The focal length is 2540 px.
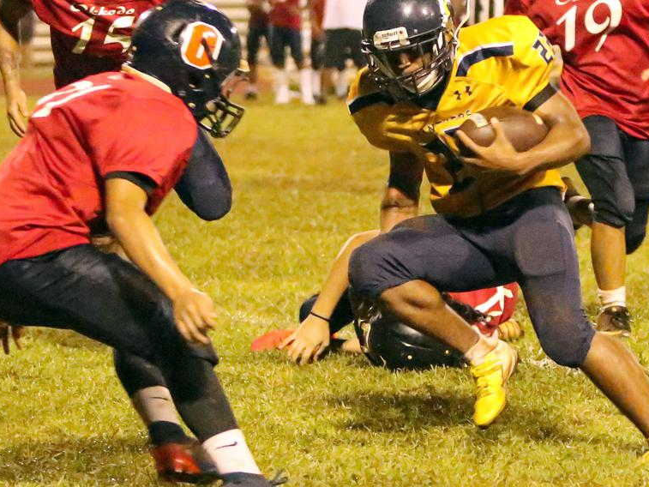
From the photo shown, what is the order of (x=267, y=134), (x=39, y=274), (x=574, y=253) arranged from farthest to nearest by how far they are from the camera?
(x=267, y=134), (x=574, y=253), (x=39, y=274)

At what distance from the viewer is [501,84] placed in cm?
845

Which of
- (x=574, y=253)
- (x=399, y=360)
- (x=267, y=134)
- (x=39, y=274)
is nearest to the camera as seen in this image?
(x=39, y=274)

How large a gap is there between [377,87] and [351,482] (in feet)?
5.31

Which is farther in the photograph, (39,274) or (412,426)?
(412,426)

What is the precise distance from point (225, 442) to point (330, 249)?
873 cm

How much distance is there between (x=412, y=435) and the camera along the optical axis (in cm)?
865

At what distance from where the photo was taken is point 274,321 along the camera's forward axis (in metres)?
12.3

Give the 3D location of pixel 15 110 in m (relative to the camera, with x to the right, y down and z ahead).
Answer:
(-1.33, -0.57, 10.96)

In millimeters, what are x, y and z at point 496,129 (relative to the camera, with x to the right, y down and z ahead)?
(539, -358, 7949)

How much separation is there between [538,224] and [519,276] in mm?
217

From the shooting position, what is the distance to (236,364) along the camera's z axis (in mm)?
10666

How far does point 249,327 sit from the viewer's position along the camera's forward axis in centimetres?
1203

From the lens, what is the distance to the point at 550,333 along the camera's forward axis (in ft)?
26.1

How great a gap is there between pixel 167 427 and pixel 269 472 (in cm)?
48

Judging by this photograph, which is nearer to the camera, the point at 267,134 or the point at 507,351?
the point at 507,351

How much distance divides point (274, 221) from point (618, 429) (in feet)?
30.6

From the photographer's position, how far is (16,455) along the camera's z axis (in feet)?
27.3

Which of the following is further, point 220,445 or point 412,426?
point 412,426

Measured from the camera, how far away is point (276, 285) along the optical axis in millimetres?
13897

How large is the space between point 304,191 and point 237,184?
1152 millimetres

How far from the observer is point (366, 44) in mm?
8251

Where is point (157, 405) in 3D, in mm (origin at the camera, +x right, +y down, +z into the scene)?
(-503, 489, 7659)
